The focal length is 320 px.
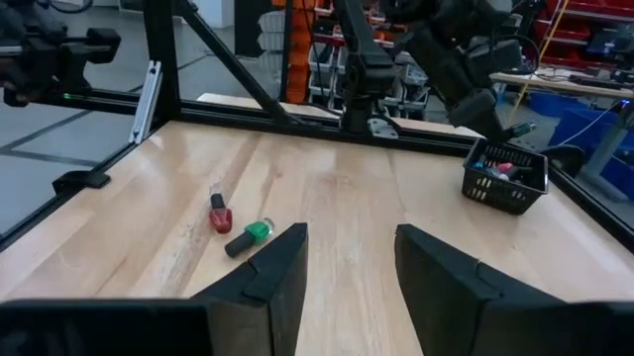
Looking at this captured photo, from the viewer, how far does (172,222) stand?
0.370 metres

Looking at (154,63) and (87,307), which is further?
(154,63)

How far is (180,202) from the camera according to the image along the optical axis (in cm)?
40.3

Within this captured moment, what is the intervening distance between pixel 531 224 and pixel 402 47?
313 mm

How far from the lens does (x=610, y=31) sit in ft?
11.491

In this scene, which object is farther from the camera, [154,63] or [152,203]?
[154,63]

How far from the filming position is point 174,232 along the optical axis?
0.355 meters

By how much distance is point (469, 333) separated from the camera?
0.205 feet

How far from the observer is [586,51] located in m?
3.618

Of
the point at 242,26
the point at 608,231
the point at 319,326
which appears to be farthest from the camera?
the point at 242,26

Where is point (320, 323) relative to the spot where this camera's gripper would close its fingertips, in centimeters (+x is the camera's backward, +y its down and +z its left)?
(-17.1, 10.8, 1.0)

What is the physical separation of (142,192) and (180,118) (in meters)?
0.246

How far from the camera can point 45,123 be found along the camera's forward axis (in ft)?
7.301

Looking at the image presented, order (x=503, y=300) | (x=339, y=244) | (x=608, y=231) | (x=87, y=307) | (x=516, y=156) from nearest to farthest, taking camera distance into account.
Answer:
(x=87, y=307), (x=503, y=300), (x=339, y=244), (x=608, y=231), (x=516, y=156)

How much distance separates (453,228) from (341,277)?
18.4cm

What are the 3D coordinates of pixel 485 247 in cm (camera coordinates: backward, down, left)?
(-39.7, 8.4, -20.6)

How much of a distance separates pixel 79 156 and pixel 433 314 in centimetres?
234.7

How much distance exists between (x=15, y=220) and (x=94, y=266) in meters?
0.122

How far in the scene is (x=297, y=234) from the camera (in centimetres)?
9.4

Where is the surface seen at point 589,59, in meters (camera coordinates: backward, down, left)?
(-3.628, -1.377, -3.085)

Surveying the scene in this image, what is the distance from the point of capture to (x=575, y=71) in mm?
2257

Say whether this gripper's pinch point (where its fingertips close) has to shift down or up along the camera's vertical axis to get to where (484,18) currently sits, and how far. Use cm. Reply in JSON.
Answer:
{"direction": "up", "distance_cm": 21.5}

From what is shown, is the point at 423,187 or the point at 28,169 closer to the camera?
the point at 423,187

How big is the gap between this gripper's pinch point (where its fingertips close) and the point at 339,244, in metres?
0.268

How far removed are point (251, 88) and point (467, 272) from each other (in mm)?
567

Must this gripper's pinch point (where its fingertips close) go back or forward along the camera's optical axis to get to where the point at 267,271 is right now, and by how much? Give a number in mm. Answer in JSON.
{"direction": "back", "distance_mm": 40}

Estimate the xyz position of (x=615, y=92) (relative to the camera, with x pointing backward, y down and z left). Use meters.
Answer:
(-1.977, -0.546, -1.839)
